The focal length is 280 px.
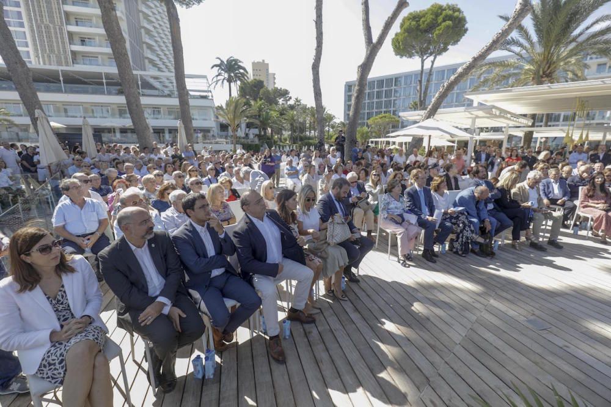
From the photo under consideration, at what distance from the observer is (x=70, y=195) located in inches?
137

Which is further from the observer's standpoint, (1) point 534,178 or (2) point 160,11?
(2) point 160,11

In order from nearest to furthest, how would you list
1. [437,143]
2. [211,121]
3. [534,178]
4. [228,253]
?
[228,253] → [534,178] → [437,143] → [211,121]

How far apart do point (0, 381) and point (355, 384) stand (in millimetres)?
2805

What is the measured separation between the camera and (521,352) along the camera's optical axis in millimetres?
2596

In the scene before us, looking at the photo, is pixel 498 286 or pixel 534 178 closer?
pixel 498 286

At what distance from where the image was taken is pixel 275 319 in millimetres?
2625

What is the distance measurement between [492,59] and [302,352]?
2036 inches

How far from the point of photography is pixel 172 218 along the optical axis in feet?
11.3

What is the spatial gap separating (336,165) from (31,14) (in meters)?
47.5

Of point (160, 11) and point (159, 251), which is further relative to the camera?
point (160, 11)

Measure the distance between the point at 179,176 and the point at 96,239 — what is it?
68.9 inches

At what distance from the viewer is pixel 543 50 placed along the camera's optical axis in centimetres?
1353

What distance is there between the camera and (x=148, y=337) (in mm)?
2154

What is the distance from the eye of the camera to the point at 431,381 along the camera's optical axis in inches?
90.5

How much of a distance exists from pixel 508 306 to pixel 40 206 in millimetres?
8031

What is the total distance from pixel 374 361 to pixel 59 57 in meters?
48.4

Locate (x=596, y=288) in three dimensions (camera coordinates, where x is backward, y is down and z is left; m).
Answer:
(-3.72, 1.13, -3.86)

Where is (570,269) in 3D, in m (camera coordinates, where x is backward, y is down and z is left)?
(-4.28, 1.01, -4.05)

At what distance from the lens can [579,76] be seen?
17234 mm

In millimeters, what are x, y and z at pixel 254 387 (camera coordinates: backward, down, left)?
(-2271, 1494, 414)

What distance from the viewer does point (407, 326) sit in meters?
3.00

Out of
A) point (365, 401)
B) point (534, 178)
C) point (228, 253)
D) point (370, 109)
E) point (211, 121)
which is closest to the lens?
point (365, 401)
